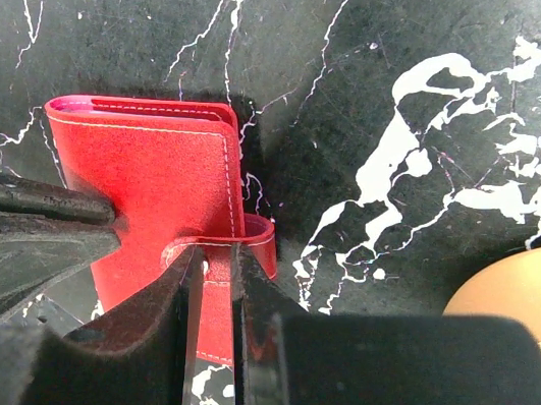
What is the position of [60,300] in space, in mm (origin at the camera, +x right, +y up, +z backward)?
(-118, -55, -239)

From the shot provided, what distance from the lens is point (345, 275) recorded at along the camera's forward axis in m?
0.16

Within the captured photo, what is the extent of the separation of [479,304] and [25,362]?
11.4 cm

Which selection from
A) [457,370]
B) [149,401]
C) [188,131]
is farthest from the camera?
[188,131]

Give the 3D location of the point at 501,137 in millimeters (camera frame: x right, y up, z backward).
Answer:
(61, 17, -120)

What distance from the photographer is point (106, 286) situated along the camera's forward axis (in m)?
0.19

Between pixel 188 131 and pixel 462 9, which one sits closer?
pixel 462 9

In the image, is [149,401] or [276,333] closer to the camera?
[276,333]

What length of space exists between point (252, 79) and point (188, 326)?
0.249 ft

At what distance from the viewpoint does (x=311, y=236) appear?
6.19 inches

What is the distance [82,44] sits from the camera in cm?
15.1

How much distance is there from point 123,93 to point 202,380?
149 mm

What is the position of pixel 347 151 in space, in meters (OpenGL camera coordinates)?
(0.023, 0.016, -0.137)

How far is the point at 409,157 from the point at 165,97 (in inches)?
3.22

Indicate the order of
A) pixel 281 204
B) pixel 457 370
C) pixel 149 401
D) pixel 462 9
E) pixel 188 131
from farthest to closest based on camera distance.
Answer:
pixel 281 204, pixel 188 131, pixel 462 9, pixel 149 401, pixel 457 370

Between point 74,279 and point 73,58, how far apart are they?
0.12 m

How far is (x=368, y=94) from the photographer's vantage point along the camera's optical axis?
0.13 metres

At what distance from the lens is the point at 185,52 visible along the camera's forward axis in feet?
0.46

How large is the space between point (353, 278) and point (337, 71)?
7.3 centimetres

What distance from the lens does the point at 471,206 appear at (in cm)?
13.2

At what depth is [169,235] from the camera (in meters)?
0.16

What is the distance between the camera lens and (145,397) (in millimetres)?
55

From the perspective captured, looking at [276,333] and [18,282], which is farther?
[18,282]
